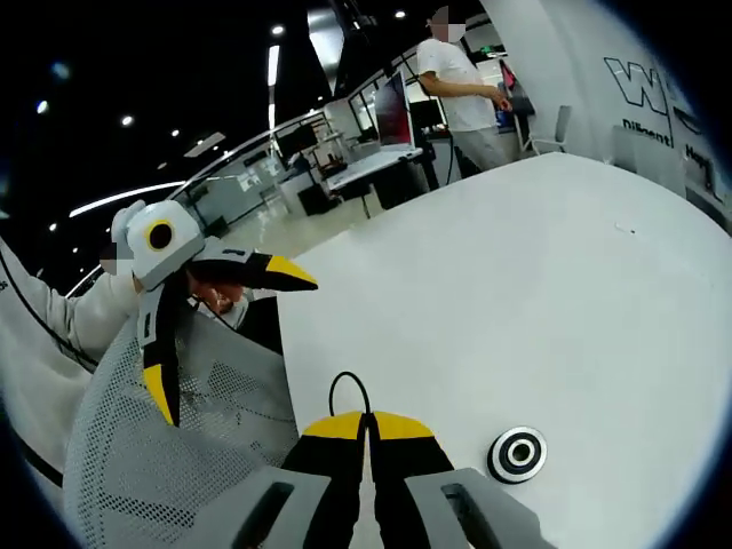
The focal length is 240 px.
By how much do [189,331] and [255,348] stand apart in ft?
0.319

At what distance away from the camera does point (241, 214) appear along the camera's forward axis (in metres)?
4.027

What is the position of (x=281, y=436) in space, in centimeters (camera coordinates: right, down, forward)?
(-9.3, 15.3, 21.2)

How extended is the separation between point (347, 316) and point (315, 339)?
5.1 cm

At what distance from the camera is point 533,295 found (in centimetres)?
22.2

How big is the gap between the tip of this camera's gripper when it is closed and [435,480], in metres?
0.078

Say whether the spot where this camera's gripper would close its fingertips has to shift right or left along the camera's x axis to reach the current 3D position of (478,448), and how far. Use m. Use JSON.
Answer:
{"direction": "right", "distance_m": 0.077}

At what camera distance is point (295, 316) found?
35.3 cm

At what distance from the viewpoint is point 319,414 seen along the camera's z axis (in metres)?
0.212

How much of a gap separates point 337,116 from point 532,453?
4892mm

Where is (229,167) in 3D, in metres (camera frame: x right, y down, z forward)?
(-2.609, -2.313, 3.538)

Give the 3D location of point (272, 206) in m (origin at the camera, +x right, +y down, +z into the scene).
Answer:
(-1.846, -1.629, 4.178)

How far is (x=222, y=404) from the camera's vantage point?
0.632 ft

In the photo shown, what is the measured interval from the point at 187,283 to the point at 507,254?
1.278 feet

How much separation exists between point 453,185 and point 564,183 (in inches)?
11.58

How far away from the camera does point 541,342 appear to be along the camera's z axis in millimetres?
180

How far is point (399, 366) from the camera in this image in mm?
225

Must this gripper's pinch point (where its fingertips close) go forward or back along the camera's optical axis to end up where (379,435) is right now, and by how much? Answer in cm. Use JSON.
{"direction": "back", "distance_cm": 4.6}

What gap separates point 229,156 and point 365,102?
2.655m

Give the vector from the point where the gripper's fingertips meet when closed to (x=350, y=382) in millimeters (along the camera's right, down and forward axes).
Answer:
(-23, 30, 106)

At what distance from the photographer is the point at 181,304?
8.50 inches

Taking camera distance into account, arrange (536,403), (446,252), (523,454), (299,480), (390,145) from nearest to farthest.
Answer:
1. (299,480)
2. (523,454)
3. (536,403)
4. (446,252)
5. (390,145)

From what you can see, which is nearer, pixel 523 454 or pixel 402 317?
pixel 523 454

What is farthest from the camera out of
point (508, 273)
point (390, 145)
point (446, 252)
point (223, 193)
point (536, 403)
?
point (223, 193)

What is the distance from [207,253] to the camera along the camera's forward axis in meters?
0.190

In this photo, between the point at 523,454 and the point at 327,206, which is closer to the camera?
the point at 523,454

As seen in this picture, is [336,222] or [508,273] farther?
[336,222]
